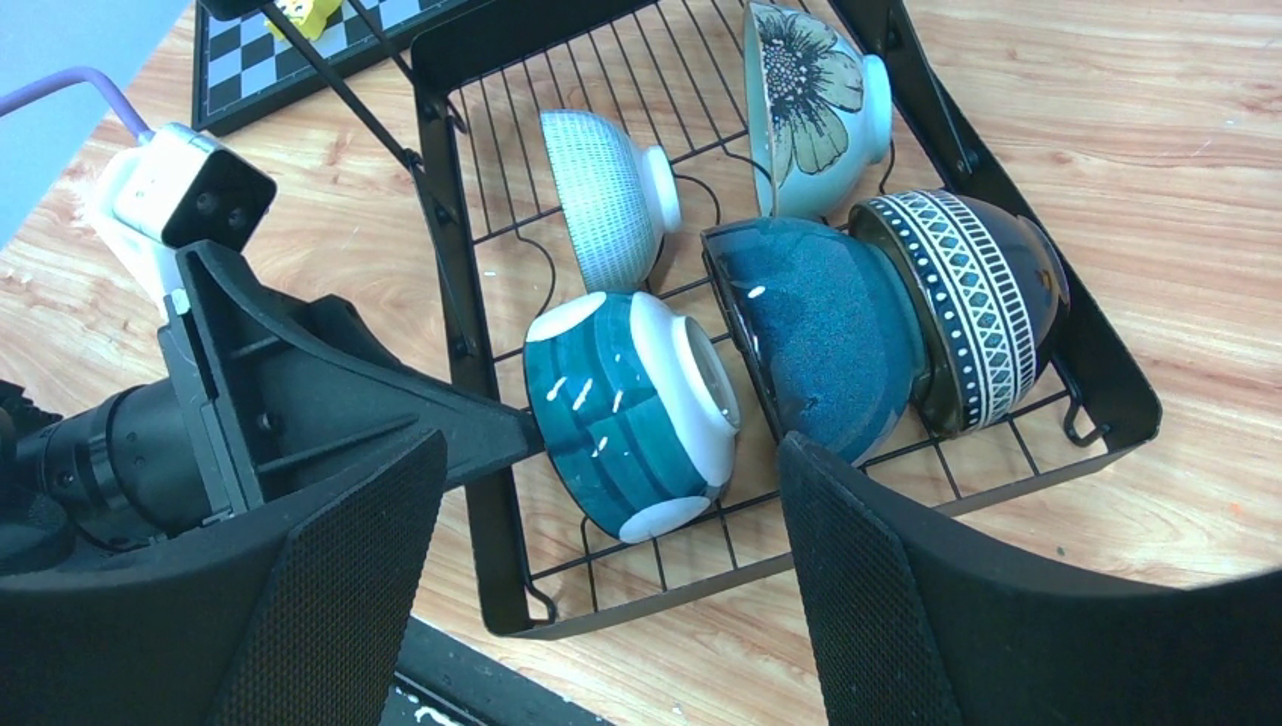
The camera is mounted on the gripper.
### Please tell me how long the dark blue bowl at (812, 294) is. In inches, please.
4.0

### Where along the depth axis is the black patterned bowl at (972, 253), counting from the camera? In inches, please.
9.4

### Range to the dark blue bowl at (812, 294)? In inches, please.
9.6

